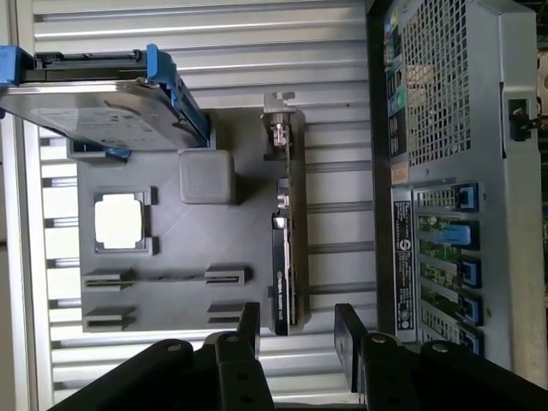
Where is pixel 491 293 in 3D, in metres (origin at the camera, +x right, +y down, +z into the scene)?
(0.110, 0.043, 0.171)

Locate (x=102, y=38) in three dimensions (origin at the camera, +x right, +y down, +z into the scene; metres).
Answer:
(-0.168, -0.167, 0.326)

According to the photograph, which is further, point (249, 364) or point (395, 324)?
point (395, 324)

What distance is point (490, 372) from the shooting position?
0.296 feet

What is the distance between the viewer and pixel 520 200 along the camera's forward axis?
156 mm

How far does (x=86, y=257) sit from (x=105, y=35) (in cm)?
21.5

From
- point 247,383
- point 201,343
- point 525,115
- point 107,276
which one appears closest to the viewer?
point 247,383

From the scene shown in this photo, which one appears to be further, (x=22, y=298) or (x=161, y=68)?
(x=22, y=298)

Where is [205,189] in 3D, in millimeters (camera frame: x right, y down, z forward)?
(-37, -10, 182)

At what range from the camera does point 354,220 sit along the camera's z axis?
327 millimetres

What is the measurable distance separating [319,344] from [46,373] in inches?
10.62

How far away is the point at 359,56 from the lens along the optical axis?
0.326 metres

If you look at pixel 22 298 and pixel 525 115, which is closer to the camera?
pixel 525 115

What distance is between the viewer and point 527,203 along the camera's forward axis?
0.513 feet

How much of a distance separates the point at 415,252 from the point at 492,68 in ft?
0.592

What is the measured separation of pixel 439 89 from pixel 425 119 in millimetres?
25

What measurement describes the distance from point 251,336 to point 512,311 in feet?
0.415

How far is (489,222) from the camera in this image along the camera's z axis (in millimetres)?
170

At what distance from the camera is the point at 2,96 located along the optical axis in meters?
0.177

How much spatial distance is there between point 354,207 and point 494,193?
0.165 meters

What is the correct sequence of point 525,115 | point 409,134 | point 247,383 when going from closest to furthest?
point 247,383 → point 525,115 → point 409,134

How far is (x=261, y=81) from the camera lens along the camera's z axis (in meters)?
0.327

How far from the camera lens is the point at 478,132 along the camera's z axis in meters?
0.175
